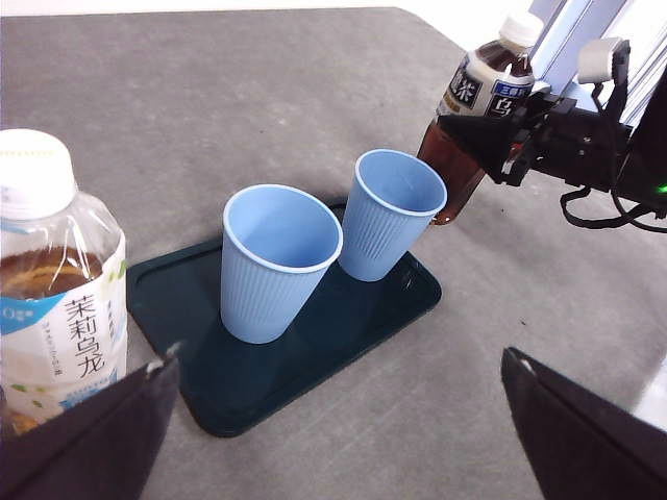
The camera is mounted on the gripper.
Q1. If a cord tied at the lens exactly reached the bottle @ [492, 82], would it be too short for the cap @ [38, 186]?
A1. no

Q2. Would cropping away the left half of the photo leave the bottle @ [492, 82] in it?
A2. yes

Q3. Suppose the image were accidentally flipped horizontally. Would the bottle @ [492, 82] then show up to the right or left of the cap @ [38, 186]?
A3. left

